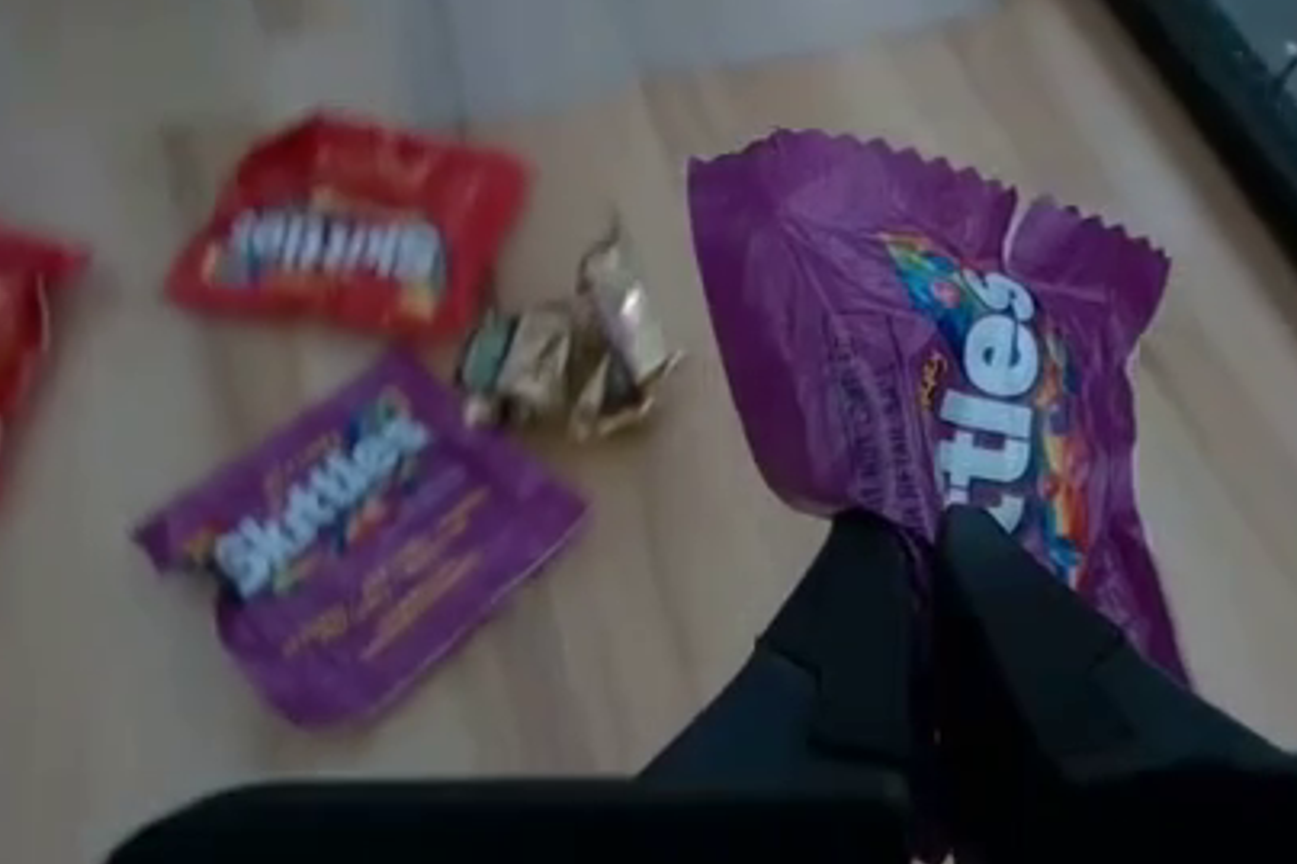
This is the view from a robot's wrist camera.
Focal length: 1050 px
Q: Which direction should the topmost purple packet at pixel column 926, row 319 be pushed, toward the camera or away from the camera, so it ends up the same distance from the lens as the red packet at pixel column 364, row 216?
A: away from the camera
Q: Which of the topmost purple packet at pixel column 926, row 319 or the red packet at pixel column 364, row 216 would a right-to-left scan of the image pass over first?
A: the topmost purple packet
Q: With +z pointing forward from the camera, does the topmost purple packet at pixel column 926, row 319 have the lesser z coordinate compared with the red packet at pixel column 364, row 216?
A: yes
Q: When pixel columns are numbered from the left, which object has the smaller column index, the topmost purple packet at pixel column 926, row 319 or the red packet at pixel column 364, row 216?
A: the red packet
